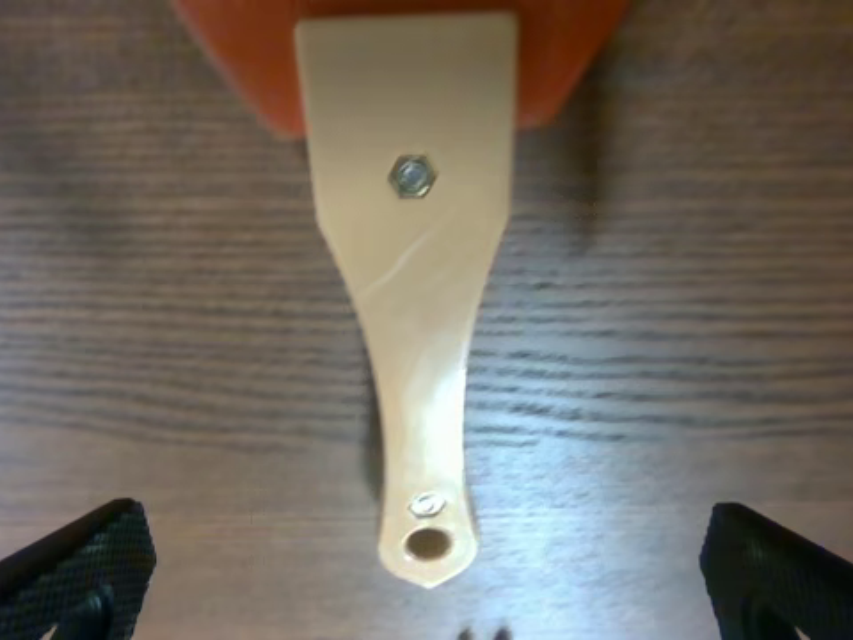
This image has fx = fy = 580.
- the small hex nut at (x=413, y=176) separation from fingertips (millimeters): 58
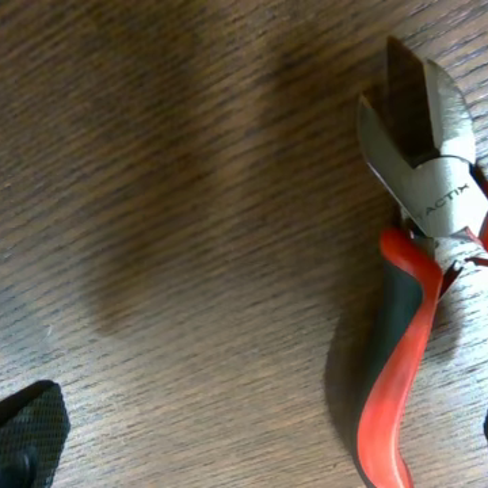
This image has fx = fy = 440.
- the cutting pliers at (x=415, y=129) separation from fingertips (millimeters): 63
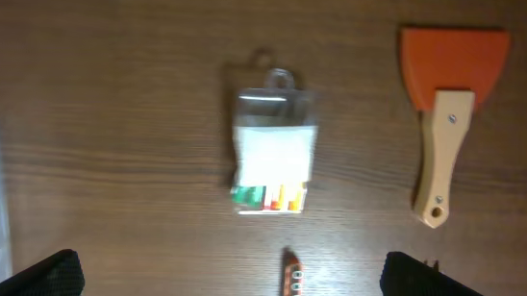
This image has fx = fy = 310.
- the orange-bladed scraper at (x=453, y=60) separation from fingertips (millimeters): 295
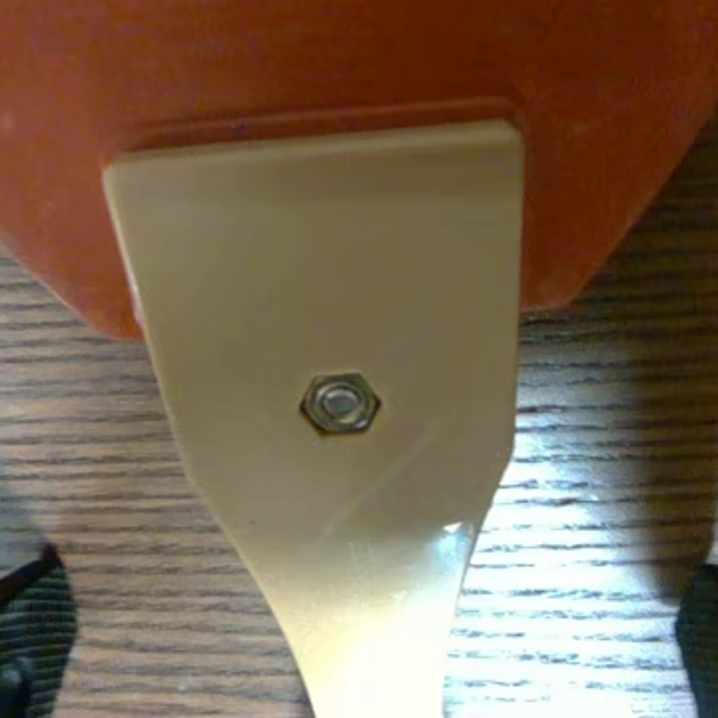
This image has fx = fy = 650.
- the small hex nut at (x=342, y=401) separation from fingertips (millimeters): 46
